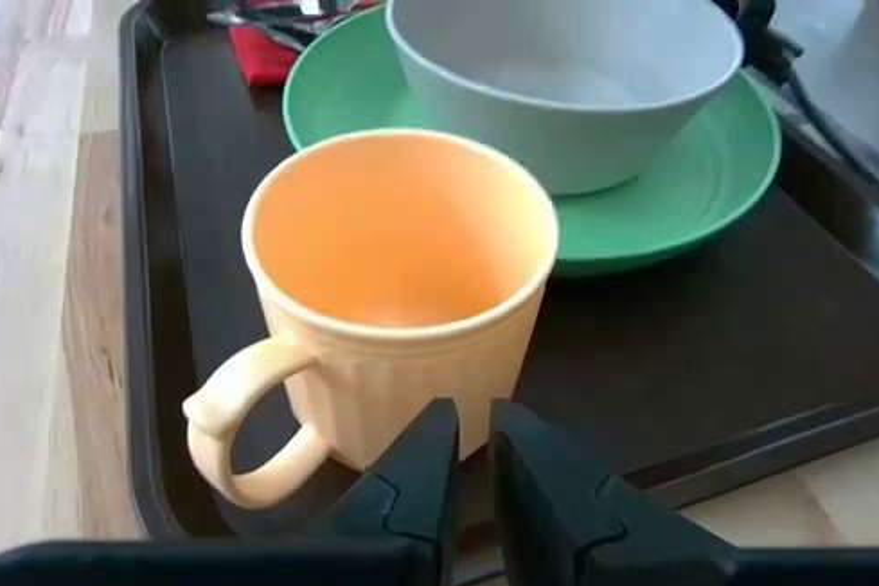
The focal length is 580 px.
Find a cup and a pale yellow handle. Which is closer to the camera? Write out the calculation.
Cup: pixel (399, 225), depth ≈ 20.7 cm
Pale yellow handle: pixel (268, 360), depth ≈ 14.6 cm
Comparison: 14.6 < 20.7
Answer: pale yellow handle
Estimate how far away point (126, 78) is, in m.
0.349
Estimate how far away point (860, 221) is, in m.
0.291
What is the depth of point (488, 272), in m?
0.206
